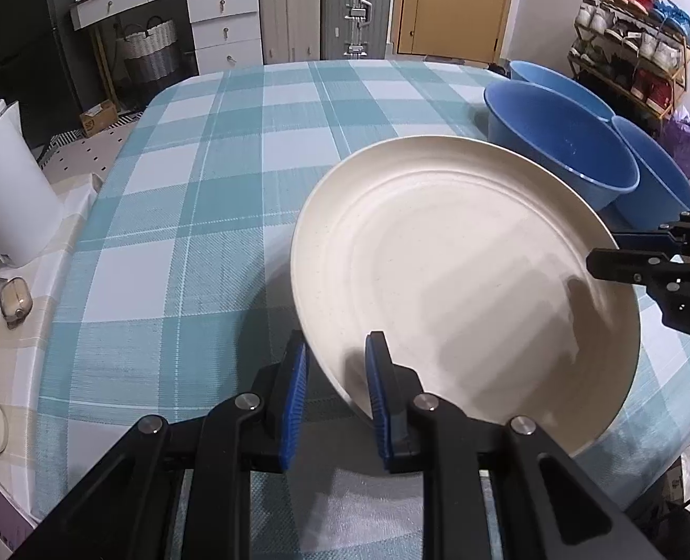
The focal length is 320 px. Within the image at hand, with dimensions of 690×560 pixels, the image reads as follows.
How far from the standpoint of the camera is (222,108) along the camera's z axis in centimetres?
42.9

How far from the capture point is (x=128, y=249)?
26.4cm

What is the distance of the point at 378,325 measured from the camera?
16.2cm

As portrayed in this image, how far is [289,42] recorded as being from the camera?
4.869 feet

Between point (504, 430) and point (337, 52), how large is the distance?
2128mm

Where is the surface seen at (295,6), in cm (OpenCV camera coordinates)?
(-26.8, -152.3, 129.4)

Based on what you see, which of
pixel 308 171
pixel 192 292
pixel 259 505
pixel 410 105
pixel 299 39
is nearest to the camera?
pixel 259 505

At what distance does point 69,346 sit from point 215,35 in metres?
1.945

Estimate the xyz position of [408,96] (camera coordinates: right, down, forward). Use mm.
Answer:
(111, -310, 475)

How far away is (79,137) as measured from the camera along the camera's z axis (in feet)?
4.655

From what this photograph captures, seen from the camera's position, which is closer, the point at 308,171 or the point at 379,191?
the point at 379,191

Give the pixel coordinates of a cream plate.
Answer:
[470,268]

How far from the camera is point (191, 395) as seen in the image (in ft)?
0.643

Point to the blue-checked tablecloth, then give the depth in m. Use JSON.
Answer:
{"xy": [219, 179], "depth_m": 0.325}

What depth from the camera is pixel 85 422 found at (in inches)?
6.63

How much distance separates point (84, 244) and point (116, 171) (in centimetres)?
13.5

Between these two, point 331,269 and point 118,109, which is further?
point 118,109

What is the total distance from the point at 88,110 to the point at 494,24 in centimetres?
331.0

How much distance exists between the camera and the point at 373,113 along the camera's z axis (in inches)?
16.71
